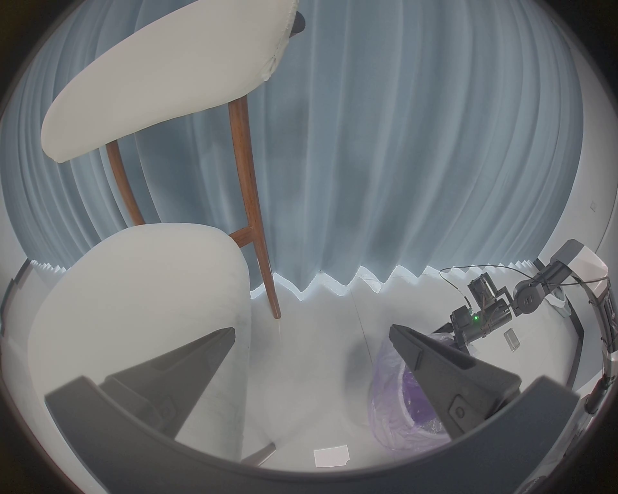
lens-to-point at (267, 137) distance (centimeters) = 36.9
distance from camera to the point at (347, 287) (centimeters) = 74.6
measured distance the point at (349, 118) to the point at (394, 241) (centimeters) = 46.5
